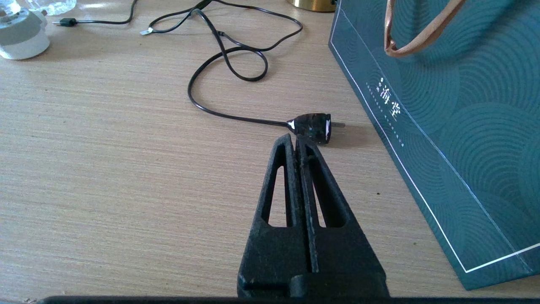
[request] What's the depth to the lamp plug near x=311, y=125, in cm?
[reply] 27.5
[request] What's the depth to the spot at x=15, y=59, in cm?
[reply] 35.2
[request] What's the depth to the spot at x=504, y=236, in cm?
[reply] 16.9
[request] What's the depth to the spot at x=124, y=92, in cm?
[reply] 32.2
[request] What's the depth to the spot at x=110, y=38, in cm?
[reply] 38.6
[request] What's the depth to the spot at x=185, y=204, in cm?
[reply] 24.0
